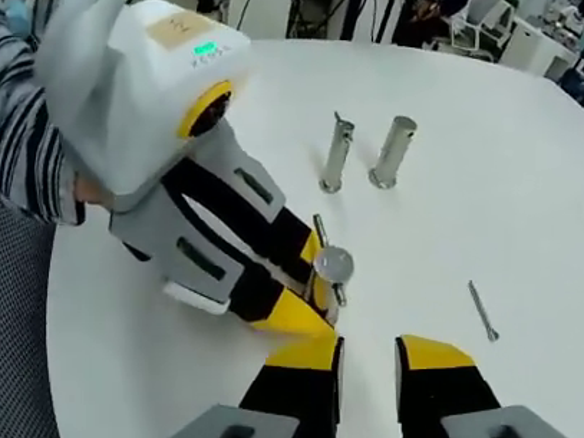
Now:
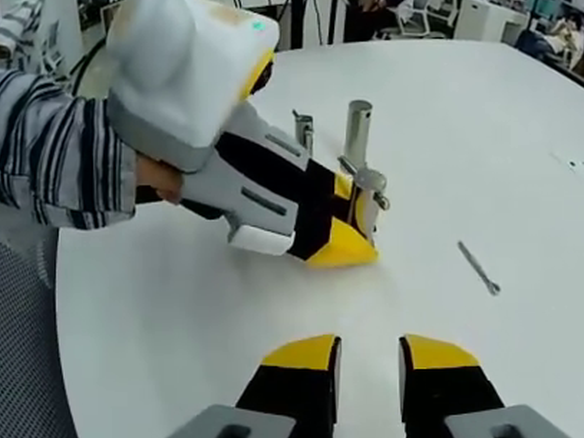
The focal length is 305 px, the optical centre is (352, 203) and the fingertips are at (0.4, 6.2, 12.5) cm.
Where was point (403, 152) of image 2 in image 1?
[434, 175]
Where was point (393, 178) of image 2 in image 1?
[419, 202]
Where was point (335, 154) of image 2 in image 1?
[366, 166]
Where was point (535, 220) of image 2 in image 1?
[546, 272]
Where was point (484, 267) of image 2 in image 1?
[487, 312]
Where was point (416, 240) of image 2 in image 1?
[428, 271]
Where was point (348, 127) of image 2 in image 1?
[387, 142]
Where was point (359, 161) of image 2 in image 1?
[389, 178]
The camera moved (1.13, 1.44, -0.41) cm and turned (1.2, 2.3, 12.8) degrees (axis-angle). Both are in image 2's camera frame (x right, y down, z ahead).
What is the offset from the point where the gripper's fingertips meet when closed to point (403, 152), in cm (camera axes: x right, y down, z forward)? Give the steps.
Same point in image 1: (434, 175)
Lens distortion: too large to triangulate
Estimated depth ≈ 30.8 cm
Right of the camera = (x − centre x) × depth / focal length = (403 − 352) × 30.8 / 305 = 5.2 cm
Down from the camera = (y − centre y) × depth / focal length = (152 − 203) × 30.8 / 305 = -5.2 cm
From the fingertips = (right, down, depth) − fingertips = (5.2, -5.2, 30.8) − (0.4, 6.2, 12.5) = (4.8, -11.4, 18.3) cm
If I closed now, would that point be between the fingertips? no
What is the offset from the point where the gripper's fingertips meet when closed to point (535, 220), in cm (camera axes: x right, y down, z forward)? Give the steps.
Same point in image 1: (546, 272)
Lens distortion: too large to triangulate
Estimated depth ≈ 25.7 cm
Right of the camera ≈ 17.7 cm
Down from the camera ≈ 1.7 cm
From the fingertips = (right, down, depth) − fingertips = (17.7, 1.7, 25.7) − (0.4, 6.2, 12.5) = (17.3, -4.5, 13.2) cm
If I closed now, would that point be between the fingertips? no
